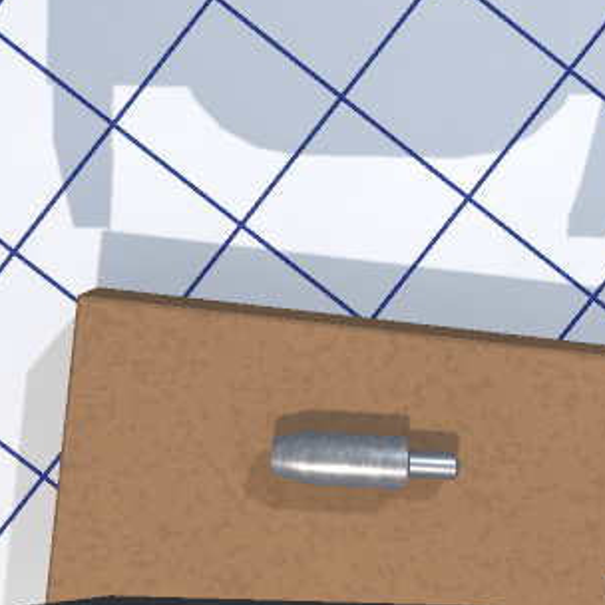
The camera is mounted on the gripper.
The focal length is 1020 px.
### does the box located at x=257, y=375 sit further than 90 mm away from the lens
Yes.

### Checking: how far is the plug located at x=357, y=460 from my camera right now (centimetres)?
20.7 cm.

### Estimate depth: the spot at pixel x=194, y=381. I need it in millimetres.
216 mm.

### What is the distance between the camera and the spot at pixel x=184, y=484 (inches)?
8.6 in.

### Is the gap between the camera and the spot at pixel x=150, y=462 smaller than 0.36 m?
Yes.

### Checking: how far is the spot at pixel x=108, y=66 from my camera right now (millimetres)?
234 mm.

